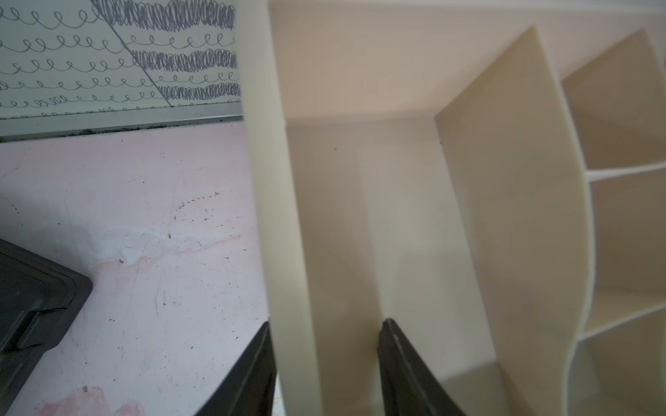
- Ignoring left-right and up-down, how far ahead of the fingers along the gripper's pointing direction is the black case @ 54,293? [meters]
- 0.098 m
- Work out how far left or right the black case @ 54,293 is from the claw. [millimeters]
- 259 mm left
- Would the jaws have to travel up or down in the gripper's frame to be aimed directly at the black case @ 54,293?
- down
